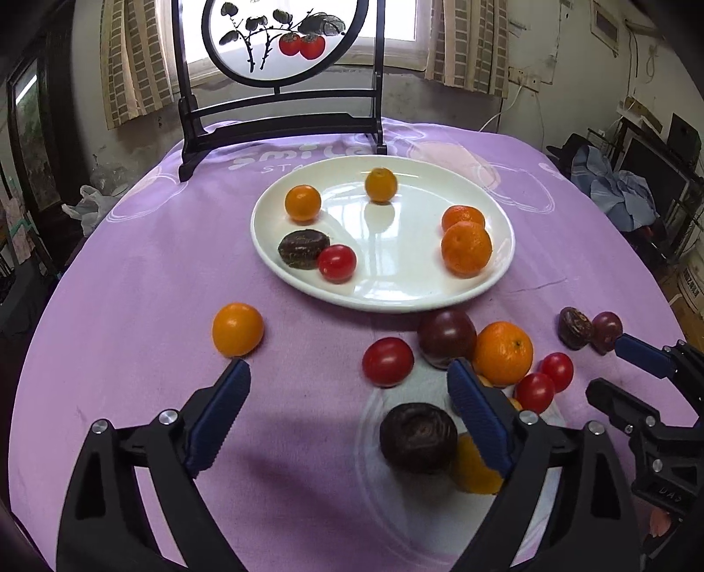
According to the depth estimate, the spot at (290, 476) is 12.8 cm from the camera.
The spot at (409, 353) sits 16.0 cm from the camera.
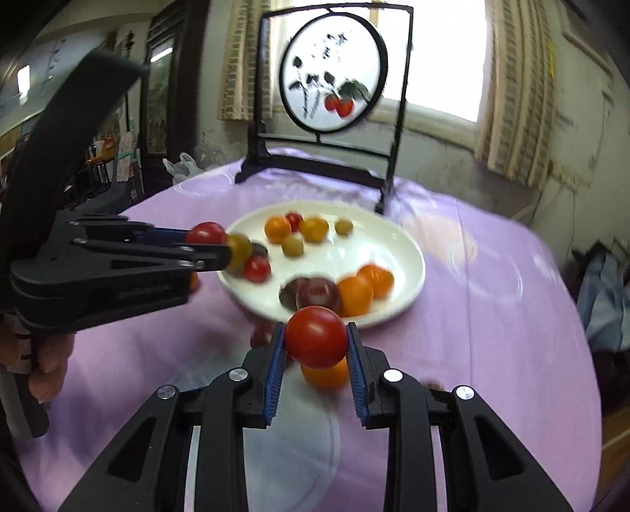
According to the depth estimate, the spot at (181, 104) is 109.7 cm from the camera.
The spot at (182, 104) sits 110.4 cm from the camera.
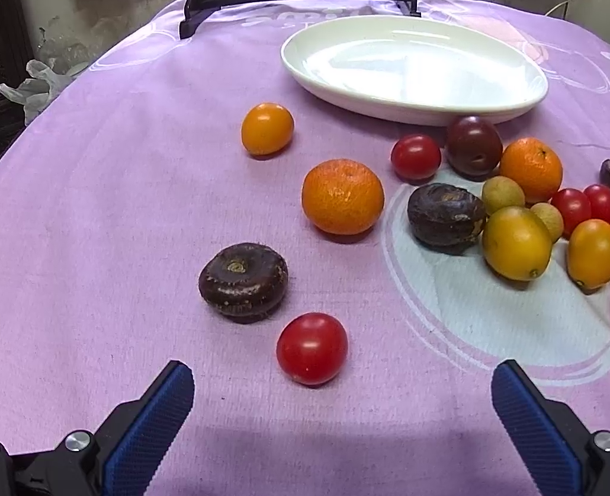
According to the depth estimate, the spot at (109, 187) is 24.5 cm from the camera.
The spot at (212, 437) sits 13.7 cm from the camera.
